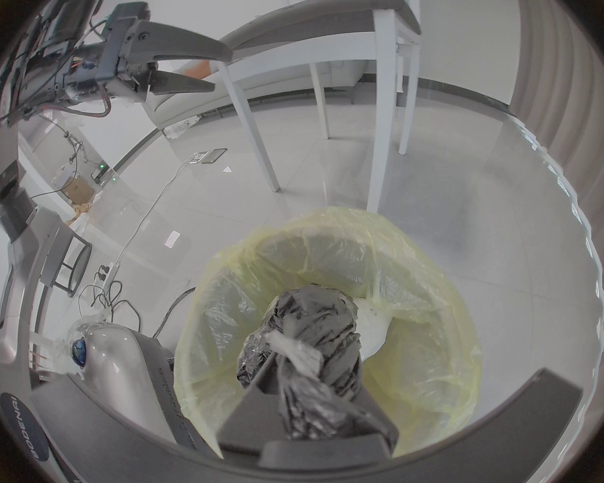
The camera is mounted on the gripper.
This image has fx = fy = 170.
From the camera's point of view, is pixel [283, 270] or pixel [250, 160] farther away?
pixel [250, 160]
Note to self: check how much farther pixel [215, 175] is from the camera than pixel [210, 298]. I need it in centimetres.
59.0 cm
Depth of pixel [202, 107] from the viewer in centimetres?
121.0 cm
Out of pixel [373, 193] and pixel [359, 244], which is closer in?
pixel [359, 244]
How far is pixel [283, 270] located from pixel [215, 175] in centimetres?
76.3 cm
